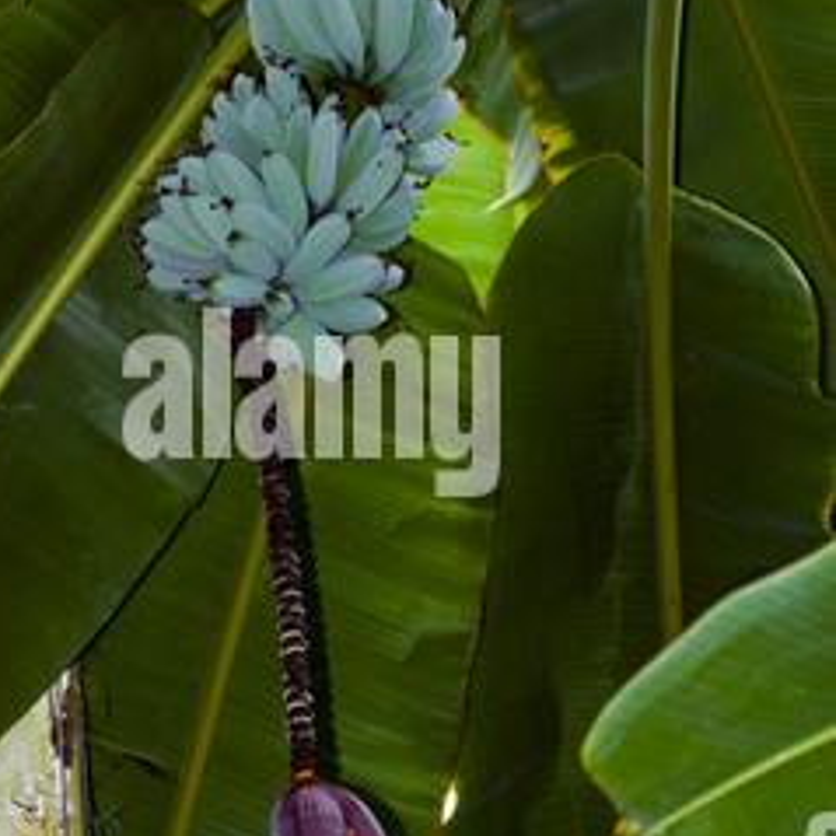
Query: Length of the curved flower stem near (285, 575)?
(1) 1.4 feet
(2) 0.8 feet
(3) 4.3 feet
(4) 2.5 feet
Result: 1
Query: I'd like the distance from the camera to the unripe banana near (337, 12).
(1) 6.0 feet
(2) 4.1 feet
(3) 8.9 feet
Result: 3
Query: In the actual world, the large green leaf near (222, 781) is how far from the curved flower stem near (285, 575)?
(1) 2.6 feet
(2) 1.3 feet
Result: 1
